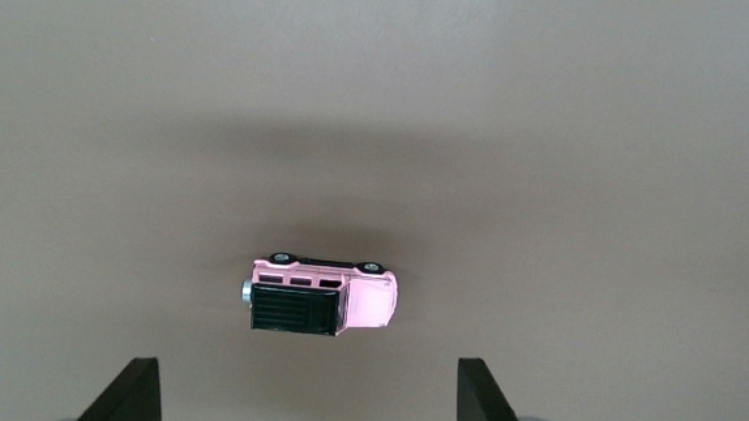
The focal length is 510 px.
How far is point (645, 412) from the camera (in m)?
0.50
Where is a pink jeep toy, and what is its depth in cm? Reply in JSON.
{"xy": [316, 296], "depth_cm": 41.4}
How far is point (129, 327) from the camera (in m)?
0.48
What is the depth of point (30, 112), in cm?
43.1
